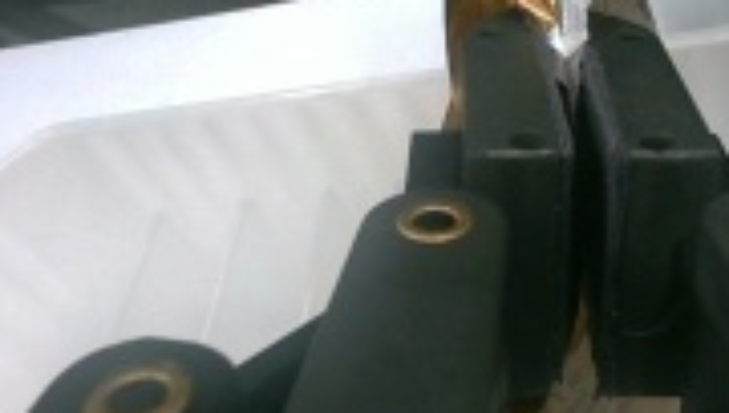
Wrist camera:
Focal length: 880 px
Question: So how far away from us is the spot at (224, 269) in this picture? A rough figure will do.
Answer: 29 centimetres

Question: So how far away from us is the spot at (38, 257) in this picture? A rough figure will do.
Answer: 27 centimetres

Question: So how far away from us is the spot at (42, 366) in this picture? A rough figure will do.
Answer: 27 centimetres

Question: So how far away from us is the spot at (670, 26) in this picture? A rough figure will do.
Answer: 34 centimetres

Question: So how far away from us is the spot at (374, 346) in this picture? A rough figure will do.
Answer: 6 centimetres

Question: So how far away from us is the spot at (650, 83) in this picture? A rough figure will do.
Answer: 9 centimetres

